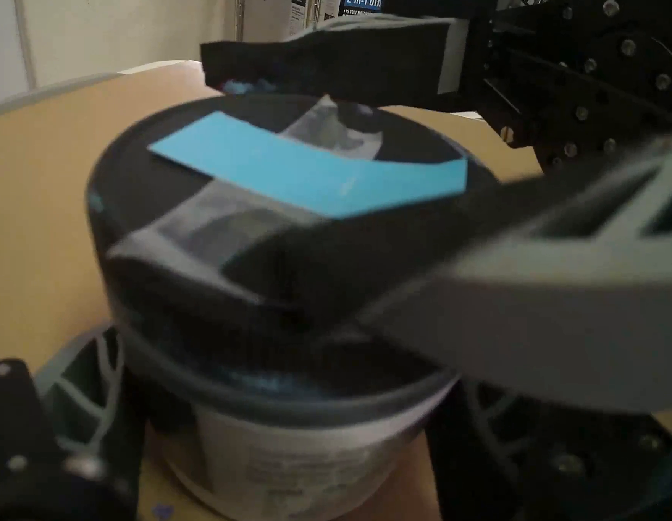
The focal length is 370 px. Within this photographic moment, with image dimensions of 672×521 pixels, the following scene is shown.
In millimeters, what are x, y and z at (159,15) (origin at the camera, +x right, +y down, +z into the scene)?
(-443, -618, 802)

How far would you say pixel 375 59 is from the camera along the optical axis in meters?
0.10

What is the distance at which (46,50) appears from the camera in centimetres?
73.0

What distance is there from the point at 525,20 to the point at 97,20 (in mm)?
1036

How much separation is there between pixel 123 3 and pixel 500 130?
1.02 m

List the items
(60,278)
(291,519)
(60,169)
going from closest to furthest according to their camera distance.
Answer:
(291,519)
(60,278)
(60,169)

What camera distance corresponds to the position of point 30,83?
0.77m

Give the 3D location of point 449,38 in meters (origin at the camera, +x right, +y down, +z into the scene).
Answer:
(0.038, -0.071, 0.112)

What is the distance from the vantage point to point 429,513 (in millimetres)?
98

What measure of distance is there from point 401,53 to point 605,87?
2.32 inches

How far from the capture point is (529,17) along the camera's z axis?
4.39 inches

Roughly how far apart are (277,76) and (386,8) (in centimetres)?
5.4

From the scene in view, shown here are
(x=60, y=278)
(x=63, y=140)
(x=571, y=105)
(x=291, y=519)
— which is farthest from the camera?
(x=63, y=140)

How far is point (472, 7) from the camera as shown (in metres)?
0.11

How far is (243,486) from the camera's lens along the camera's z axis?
71mm

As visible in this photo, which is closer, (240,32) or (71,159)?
(71,159)

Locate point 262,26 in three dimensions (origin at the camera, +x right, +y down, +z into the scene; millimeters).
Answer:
(-190, -631, 905)

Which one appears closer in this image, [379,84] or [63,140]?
[379,84]

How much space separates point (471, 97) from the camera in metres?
0.13

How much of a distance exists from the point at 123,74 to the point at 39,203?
0.25 m

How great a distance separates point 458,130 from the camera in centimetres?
35.0

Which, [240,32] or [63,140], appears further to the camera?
[240,32]

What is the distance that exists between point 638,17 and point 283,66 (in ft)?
0.32
